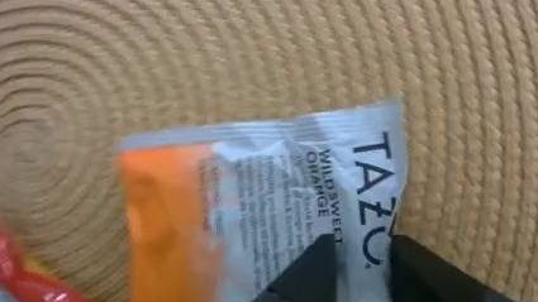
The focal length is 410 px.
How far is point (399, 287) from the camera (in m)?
0.096
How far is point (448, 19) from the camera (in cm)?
11.9
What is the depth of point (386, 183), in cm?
10.6
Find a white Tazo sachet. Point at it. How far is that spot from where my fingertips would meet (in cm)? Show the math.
Where the fingertips would meet: pixel (372, 256), depth ≈ 10.9 cm
White Tazo sachet: pixel (287, 181), depth ≈ 10.7 cm
Forward = object depth − fingertip depth = 10.7 − 10.9 = -0.2 cm
Right of the fingertips ≈ -2.2 cm
Down from the fingertips ≈ -2.0 cm
Total distance = √(forward² + right² + down²) = √((-0.2)² + (-2.2)² + (-2.0)²) = 3.0 cm
